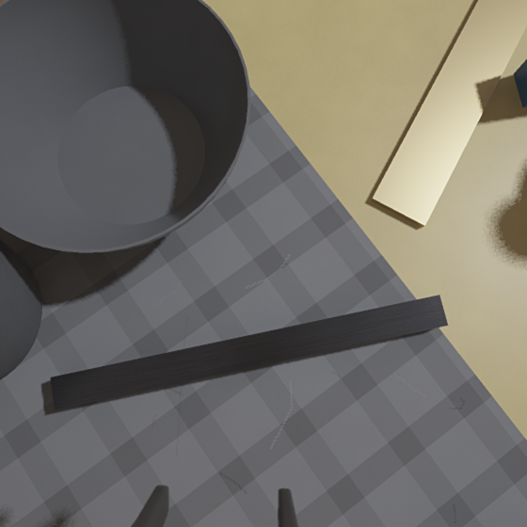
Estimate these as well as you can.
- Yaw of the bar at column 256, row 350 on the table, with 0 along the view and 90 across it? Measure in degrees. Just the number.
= 79
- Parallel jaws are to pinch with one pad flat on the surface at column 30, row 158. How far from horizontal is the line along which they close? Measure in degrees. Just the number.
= 30
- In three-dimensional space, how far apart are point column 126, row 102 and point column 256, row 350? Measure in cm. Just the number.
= 13.8
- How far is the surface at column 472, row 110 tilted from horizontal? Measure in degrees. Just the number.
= 0
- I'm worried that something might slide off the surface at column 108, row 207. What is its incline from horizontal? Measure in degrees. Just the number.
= 0
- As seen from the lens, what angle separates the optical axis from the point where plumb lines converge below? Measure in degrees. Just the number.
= 10
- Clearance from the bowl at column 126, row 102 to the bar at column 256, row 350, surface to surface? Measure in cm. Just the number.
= 4.9
